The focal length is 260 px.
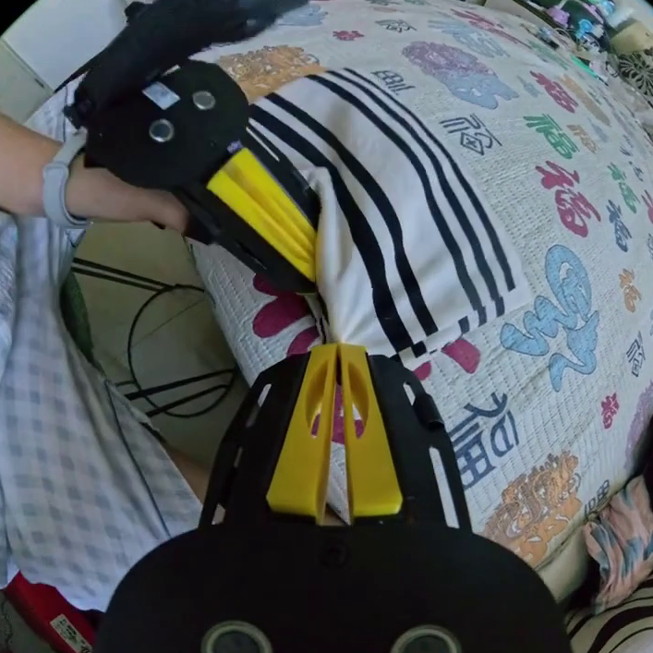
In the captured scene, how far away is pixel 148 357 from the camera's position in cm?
79.9

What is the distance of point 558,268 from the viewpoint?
0.223 meters

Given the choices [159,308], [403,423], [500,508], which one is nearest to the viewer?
[403,423]

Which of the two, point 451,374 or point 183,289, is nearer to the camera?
point 451,374

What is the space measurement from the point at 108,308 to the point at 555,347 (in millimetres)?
1261

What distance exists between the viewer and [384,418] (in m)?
0.079

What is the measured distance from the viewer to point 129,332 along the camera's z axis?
80.7 centimetres

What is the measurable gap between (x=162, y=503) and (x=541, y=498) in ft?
1.304

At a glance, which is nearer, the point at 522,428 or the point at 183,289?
the point at 522,428

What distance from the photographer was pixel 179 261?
33.11 inches

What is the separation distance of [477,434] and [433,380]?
0.232 ft

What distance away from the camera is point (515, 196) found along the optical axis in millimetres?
232

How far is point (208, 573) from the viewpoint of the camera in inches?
1.34

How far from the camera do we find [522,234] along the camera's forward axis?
227 millimetres

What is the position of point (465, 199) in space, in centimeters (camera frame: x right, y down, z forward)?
(13.7, -13.0, 22.2)

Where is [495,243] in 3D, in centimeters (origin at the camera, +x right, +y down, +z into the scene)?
(16.5, -8.6, 21.8)

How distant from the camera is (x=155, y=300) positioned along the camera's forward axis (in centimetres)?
82.2

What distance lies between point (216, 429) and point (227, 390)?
0.143 m

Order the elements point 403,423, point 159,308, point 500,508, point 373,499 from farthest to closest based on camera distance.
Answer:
point 159,308, point 500,508, point 403,423, point 373,499

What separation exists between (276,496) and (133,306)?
3.434ft

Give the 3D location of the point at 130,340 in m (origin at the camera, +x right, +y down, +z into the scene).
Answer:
(-0.726, 0.033, 0.805)

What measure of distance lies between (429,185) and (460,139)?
11.4cm
